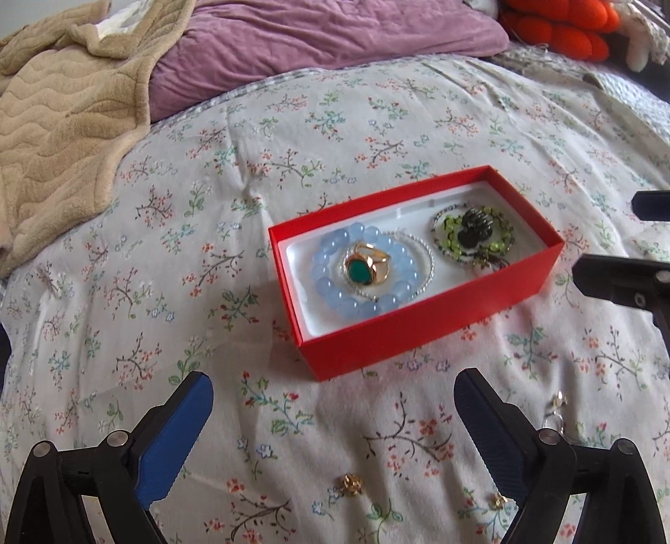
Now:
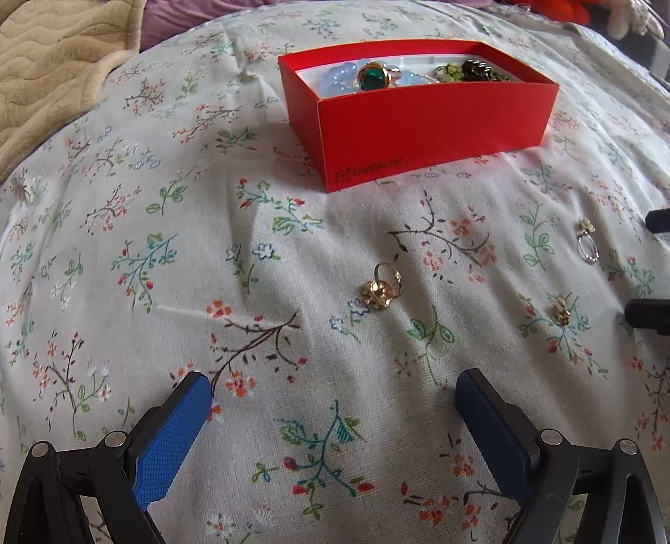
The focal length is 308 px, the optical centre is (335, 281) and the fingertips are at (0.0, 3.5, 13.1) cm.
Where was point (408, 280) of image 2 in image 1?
[373, 476]
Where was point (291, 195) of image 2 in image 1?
[287, 389]
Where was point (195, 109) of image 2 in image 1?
[200, 249]
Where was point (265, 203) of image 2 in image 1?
[264, 405]
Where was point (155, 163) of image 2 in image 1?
[169, 316]
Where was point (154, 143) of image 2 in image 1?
[166, 288]
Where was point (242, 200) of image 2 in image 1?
[246, 397]
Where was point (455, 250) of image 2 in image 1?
[418, 449]
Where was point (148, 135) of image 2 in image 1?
[160, 274]
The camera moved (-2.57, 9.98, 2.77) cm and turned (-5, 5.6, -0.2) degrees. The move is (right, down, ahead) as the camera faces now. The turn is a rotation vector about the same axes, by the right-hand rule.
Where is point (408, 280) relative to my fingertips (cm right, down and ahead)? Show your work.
Match in image 1: (373, 476)
Lens distortion: too large to triangulate
Depth by eye: about 13.3 cm
Right of the camera = (x - centre x) * depth / focal length = (408 - 335) * 13.3 / 308 = 3.2 cm
Down from the camera = (y - centre y) * depth / focal length = (280 - 281) * 13.3 / 308 = 0.0 cm
From the fingertips = (right, down, depth) - fingertips = (3.2, 0.0, 13.3) - (0.0, 3.5, 13.1) = (3.2, -3.5, 0.2) cm
Would the fingertips close on that exact spot? no
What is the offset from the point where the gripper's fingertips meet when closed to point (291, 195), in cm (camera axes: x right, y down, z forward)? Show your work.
Match in image 1: (287, 389)
Lens distortion: small
Without the rotation = (287, 389) rotated by (5, -5.6, 0.2) degrees = (257, 361)
Shift in y = 361 - 195 = 166 px
Pixels from centre = 361 - 281 = 80 px
Depth = (focal length * move down - pixels from centre * move ahead) / shift = (308 * 9.98 - 80 * 2.77) / 166 = (3073.84 - 221.6) / 166 = 2852.24 / 166 = 17.2 cm
Right of the camera: about -2.5 cm
Down from the camera: about -5.0 cm
From the fingertips = (right, down, depth) - fingertips = (-2.5, -5.0, 17.2) - (0.0, 3.5, 13.1) = (-2.5, -8.5, 4.1) cm
Would the fingertips close on that exact spot? no
